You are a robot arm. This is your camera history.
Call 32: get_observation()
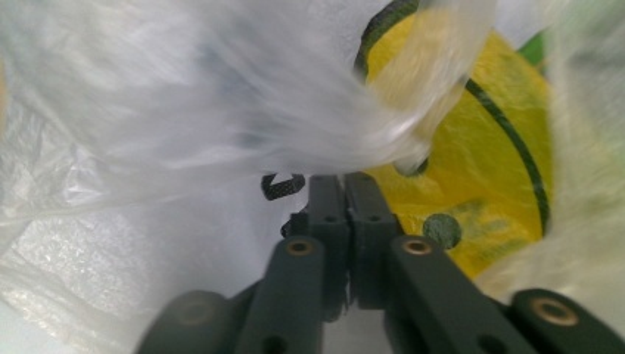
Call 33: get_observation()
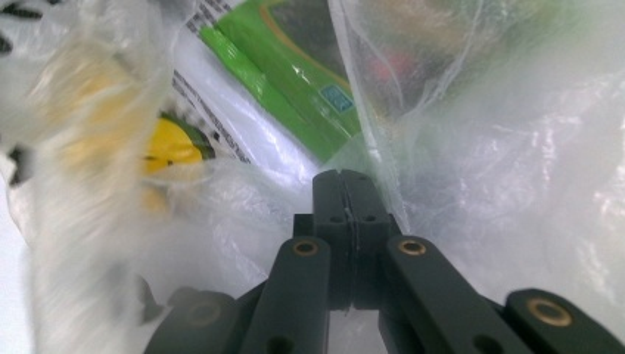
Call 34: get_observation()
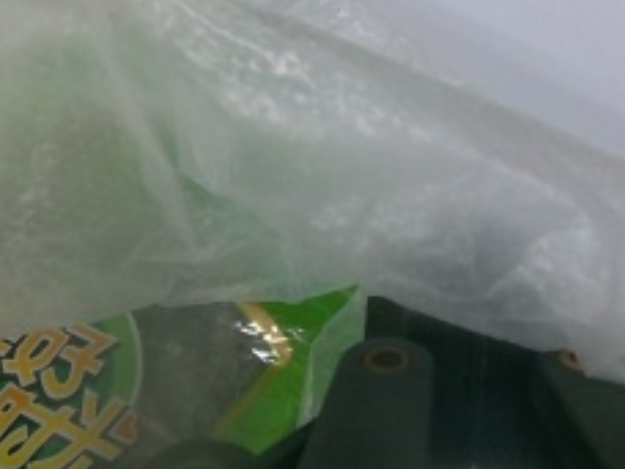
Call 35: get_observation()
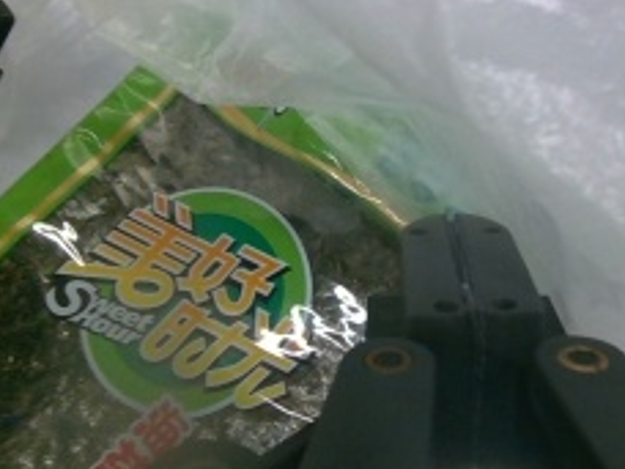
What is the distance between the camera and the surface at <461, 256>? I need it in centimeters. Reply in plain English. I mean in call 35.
The surface at <461, 256> lies at roughly 8.9 centimeters from the camera.
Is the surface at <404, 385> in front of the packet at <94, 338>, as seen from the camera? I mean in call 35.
Yes.
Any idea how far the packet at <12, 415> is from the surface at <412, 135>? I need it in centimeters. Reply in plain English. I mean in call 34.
The segment joining the packet at <12, 415> and the surface at <412, 135> has a length of 10.3 centimeters.
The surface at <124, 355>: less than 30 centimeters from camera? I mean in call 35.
Yes.
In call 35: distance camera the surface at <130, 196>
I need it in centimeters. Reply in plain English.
The camera is separated from the surface at <130, 196> by 14.6 centimeters.
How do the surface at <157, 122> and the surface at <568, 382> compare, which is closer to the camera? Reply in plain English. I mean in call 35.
For the surface at <157, 122> versus the surface at <568, 382>, closer to the camera is the surface at <568, 382>.
